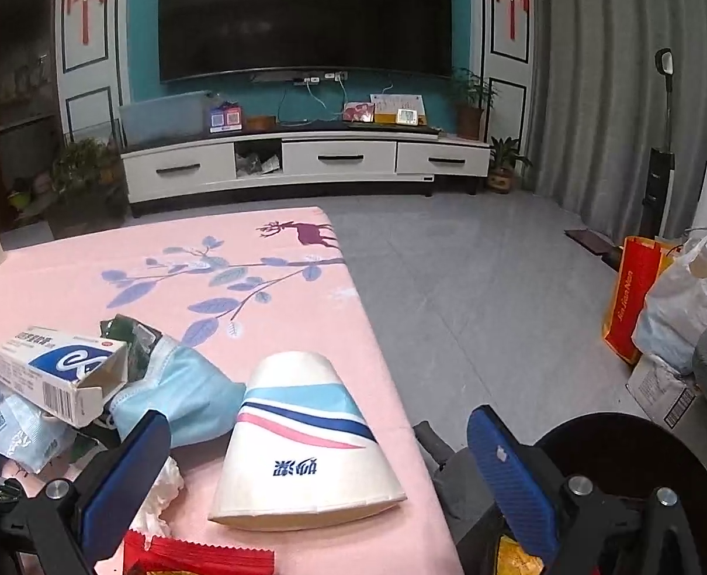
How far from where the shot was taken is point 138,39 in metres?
1.431

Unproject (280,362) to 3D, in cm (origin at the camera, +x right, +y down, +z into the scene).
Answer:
(-3.9, 4.0, 18.7)

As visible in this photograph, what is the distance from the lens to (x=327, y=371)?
0.190 metres

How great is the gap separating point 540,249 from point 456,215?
47.9 cm

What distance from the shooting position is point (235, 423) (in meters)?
0.176

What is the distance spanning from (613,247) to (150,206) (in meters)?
2.568

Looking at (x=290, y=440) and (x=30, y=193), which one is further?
(x=30, y=193)

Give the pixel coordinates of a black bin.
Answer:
(638, 451)

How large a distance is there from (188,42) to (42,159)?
88.21 inches

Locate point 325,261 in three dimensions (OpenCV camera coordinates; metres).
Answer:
(-0.031, -0.028, 0.391)

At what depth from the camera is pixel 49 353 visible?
0.148 meters

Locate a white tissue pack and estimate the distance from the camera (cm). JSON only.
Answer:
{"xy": [307, 444], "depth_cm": 15.8}

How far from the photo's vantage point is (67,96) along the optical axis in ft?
4.773

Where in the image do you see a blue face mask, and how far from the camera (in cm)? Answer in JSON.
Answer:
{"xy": [187, 392], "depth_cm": 16.5}

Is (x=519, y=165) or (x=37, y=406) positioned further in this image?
(x=519, y=165)

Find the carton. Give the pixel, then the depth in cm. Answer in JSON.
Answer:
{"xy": [61, 374], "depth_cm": 13.1}

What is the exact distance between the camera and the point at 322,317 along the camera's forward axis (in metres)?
0.305

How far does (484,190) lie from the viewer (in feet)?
7.434

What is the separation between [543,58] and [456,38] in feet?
2.265

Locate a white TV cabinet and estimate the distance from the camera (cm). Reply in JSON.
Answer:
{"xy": [304, 164], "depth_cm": 179.6}

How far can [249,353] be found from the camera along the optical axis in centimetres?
26.3

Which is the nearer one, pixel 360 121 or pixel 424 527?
pixel 424 527
